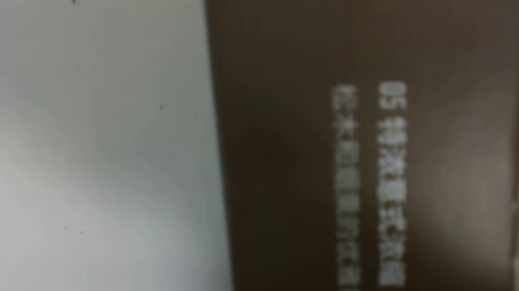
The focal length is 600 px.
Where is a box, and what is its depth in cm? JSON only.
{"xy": [373, 191], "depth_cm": 7.5}
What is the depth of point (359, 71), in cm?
7.2
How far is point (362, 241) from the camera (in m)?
0.08
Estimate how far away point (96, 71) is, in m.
0.16
